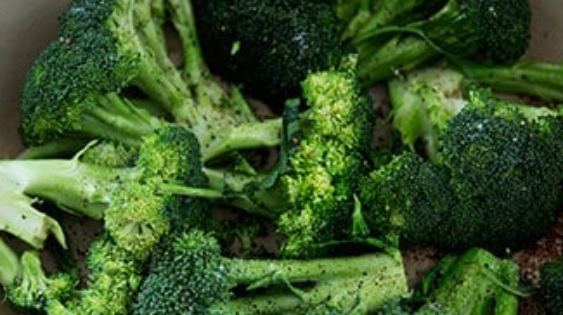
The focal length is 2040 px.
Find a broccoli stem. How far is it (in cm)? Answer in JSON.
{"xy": [309, 288], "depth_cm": 81.0}
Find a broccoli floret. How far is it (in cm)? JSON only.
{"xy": [498, 146], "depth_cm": 80.3}
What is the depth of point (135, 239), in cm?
79.3
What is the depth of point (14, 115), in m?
0.84
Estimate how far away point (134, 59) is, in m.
0.81
